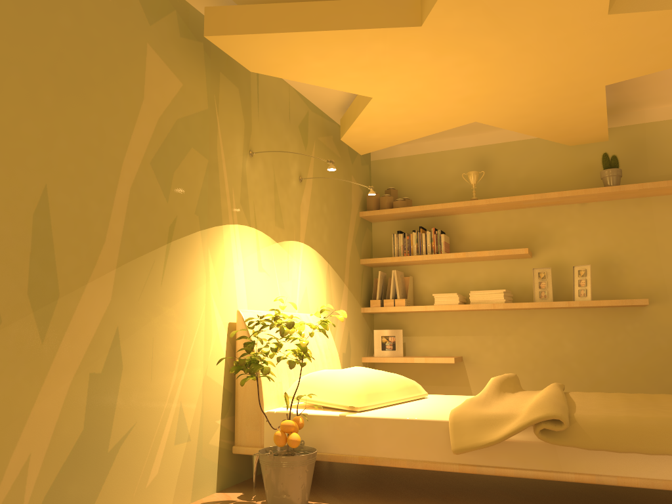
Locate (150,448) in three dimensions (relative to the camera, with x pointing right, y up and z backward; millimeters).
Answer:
(-779, -826, -2446)

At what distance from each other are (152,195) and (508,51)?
187cm

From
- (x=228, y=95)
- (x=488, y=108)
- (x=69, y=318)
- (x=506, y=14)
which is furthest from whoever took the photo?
(x=488, y=108)

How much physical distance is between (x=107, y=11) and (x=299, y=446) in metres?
2.06

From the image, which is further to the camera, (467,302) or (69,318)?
(467,302)

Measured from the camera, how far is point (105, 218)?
2302 millimetres

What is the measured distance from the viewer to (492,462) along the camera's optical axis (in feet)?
7.94

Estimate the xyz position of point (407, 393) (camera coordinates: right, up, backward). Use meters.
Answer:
(0.40, -0.78, -3.22)

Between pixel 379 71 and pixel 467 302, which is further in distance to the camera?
pixel 467 302

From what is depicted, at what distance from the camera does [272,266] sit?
3480mm

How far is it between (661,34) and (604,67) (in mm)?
358

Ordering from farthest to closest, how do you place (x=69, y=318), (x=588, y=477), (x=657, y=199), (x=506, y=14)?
(x=657, y=199), (x=506, y=14), (x=588, y=477), (x=69, y=318)

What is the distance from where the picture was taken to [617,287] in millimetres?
4286

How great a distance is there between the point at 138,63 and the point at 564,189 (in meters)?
3.32

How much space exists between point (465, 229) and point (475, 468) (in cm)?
264

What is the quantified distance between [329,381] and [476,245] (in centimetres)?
223

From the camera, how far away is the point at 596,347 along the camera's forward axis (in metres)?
4.30

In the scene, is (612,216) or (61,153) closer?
(61,153)

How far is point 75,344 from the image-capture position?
2.13 metres

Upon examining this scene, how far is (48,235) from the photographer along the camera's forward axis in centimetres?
206

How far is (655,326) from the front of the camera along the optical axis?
4.15 meters

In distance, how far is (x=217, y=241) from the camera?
9.80ft

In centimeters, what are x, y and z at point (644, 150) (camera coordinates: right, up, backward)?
(230, 75, -433)
